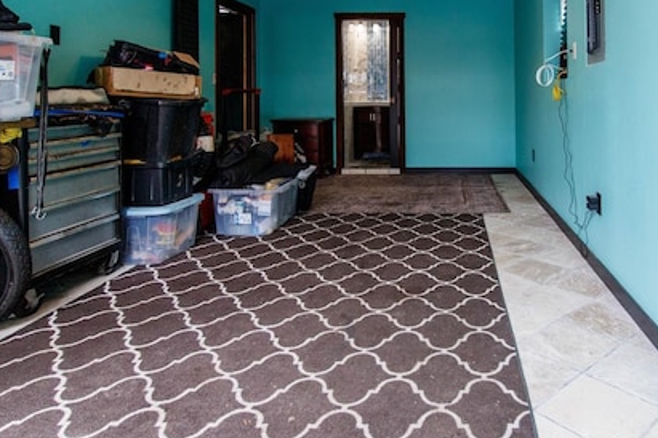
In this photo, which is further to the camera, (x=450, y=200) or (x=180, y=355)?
(x=450, y=200)

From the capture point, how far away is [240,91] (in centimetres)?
532

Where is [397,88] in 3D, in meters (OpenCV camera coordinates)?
(0.90, -1.68, 7.87)

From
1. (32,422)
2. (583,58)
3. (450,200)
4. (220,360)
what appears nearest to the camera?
(32,422)

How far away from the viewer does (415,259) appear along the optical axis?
3487mm

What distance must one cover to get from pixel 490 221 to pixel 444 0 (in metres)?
4.16

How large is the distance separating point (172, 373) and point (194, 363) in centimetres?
10

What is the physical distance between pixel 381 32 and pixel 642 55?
643cm

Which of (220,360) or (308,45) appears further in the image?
(308,45)

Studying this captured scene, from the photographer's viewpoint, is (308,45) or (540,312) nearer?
(540,312)

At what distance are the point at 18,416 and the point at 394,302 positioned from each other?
1.57 m

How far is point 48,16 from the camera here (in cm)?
346

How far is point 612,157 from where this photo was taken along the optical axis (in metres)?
2.84

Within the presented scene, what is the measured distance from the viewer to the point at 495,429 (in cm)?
158

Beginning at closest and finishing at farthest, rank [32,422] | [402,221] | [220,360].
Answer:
[32,422] → [220,360] → [402,221]

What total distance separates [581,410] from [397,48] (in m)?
6.73

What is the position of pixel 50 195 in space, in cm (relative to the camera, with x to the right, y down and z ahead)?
(-120, -10, 263)

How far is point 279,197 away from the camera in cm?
431

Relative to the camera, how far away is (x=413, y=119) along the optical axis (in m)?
7.87

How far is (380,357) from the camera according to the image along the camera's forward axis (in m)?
2.09

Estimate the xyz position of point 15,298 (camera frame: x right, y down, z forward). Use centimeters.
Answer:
(-121, 31, 232)

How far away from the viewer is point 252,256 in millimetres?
3606

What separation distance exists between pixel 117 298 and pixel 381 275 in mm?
1327
